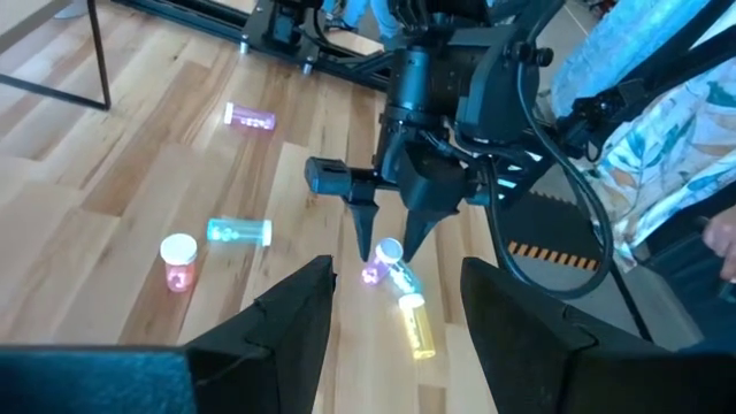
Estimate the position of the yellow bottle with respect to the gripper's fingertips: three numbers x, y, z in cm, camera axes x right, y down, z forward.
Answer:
(3.4, 8.1, 30.3)
